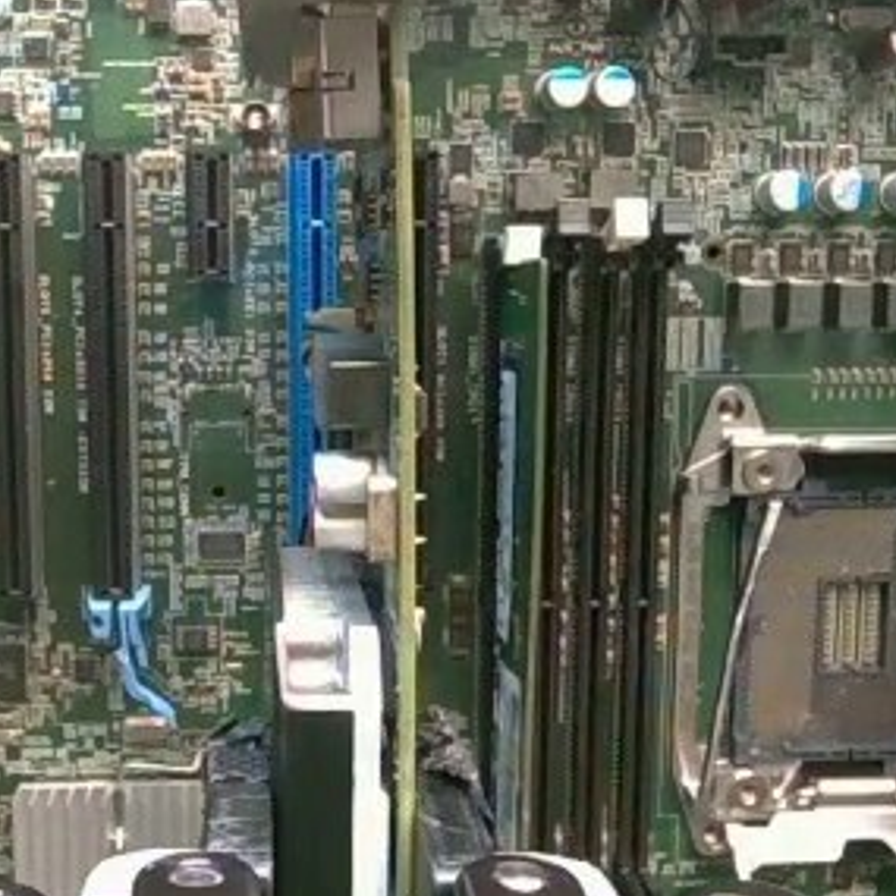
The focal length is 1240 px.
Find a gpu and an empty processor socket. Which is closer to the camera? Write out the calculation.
Gpu: pixel (334, 888), depth: about 12.5 cm
Empty processor socket: pixel (856, 633), depth: about 26.4 cm
Compare the depths: 12.5 < 26.4
Closer: gpu
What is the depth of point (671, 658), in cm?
26.4
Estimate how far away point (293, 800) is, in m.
0.125
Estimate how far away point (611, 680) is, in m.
0.263
